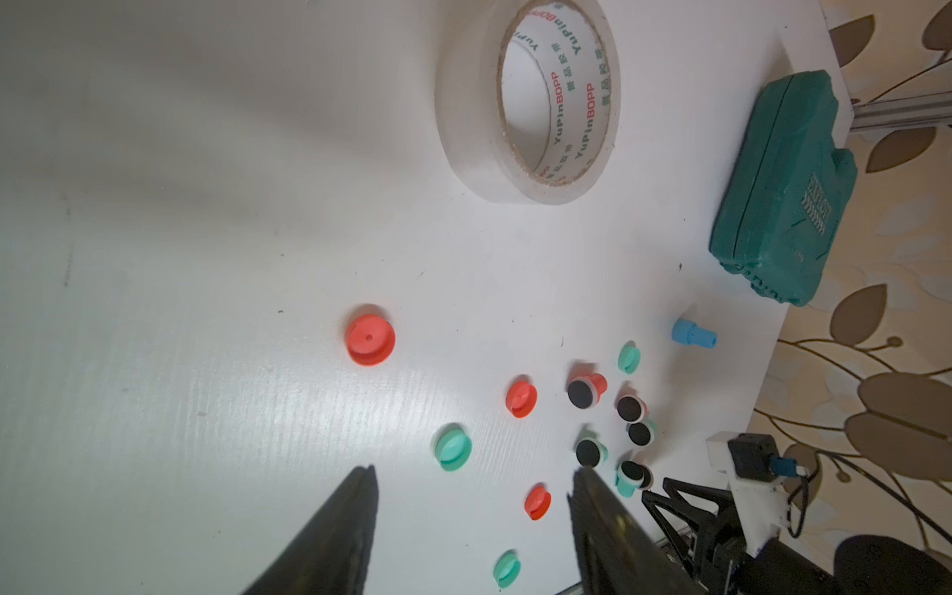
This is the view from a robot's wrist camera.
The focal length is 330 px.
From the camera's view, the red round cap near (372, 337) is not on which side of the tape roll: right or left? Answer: right
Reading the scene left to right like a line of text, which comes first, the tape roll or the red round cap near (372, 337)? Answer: the red round cap
